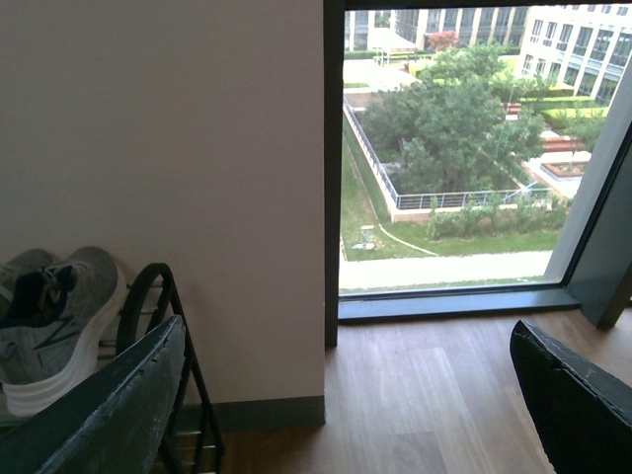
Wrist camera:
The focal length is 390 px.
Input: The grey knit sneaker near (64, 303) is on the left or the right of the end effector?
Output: Left!
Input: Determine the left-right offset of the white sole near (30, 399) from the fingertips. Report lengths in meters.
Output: About 0.300 m left, I think.
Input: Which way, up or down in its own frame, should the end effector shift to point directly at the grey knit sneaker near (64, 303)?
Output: Move down.
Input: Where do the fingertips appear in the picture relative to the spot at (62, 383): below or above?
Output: The fingertips appear above the spot at (62, 383) in the picture.
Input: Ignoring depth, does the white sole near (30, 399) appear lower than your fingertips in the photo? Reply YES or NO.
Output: YES.
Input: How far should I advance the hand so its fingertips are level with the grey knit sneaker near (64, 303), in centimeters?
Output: Looks like 26.7 cm.
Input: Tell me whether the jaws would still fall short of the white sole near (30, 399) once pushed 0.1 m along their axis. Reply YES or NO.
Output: YES.
